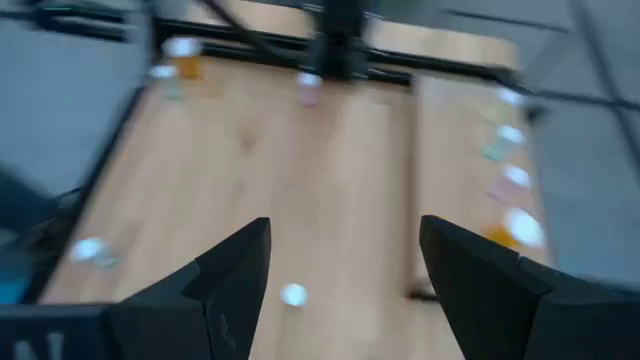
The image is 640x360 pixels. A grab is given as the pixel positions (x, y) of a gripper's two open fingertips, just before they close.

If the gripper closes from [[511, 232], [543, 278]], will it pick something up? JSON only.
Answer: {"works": false, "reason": "finger_hits_object"}

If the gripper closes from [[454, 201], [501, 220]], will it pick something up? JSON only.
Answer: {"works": false, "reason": "finger_hits_object"}

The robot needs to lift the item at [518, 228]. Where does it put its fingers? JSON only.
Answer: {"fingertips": [[497, 214], [528, 257]]}

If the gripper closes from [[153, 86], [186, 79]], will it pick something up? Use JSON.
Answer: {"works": true}

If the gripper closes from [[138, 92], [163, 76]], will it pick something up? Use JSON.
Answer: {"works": false, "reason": "slips"}

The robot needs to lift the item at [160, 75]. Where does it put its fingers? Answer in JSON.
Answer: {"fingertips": [[157, 86], [182, 80]]}

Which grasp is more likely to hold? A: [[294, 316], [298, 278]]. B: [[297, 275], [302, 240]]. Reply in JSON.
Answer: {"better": "A", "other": "misses"}

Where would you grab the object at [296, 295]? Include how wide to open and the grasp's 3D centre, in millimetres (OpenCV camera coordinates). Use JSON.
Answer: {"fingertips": [[278, 298], [312, 295]], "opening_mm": 45, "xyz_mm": [-31, 163, 434]}

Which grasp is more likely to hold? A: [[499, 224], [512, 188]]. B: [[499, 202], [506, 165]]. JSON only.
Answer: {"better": "B", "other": "finger_hits_object"}

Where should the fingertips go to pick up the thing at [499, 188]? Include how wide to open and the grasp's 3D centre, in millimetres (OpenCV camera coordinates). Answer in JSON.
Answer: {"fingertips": [[494, 173], [519, 197]], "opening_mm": 48, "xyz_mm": [283, 14, 483]}

